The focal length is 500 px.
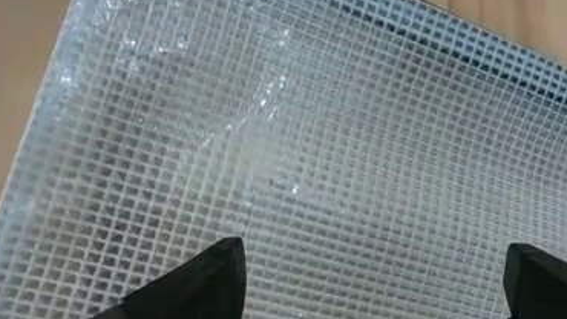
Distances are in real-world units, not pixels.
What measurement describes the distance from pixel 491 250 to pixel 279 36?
0.09 metres

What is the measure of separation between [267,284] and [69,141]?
2.31 inches

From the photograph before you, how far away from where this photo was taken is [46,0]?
126 mm

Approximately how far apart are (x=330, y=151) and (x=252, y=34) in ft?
0.12

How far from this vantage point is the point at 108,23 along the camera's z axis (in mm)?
128

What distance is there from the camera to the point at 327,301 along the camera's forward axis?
0.424 feet

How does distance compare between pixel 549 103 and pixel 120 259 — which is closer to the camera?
pixel 120 259

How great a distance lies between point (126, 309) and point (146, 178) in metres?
0.05

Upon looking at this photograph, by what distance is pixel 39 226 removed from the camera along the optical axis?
0.12 meters

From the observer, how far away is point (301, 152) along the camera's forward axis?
5.28 inches

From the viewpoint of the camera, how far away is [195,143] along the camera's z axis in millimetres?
129

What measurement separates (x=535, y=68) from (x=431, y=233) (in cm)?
6.8

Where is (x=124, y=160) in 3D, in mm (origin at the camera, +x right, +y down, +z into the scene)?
(-38, 0, 124)

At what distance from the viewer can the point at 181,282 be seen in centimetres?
8.4

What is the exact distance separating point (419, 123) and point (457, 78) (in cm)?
2.0

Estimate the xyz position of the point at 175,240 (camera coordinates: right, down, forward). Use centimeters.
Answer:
(-2.6, 2.0, 12.4)

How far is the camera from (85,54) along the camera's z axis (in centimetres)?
12.6

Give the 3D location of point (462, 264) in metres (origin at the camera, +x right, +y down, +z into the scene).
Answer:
(0.052, 0.031, 0.139)

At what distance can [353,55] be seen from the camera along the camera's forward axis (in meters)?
0.14

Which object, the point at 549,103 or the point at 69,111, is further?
the point at 549,103
